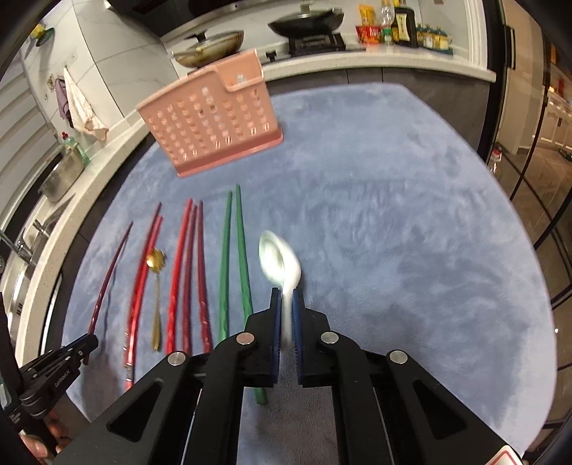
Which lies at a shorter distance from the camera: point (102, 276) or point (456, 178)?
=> I'd say point (456, 178).
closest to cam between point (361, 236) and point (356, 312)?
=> Point (356, 312) is in front.
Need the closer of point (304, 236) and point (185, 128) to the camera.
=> Point (304, 236) is closest.
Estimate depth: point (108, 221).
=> I'd estimate 34.3 centimeters.
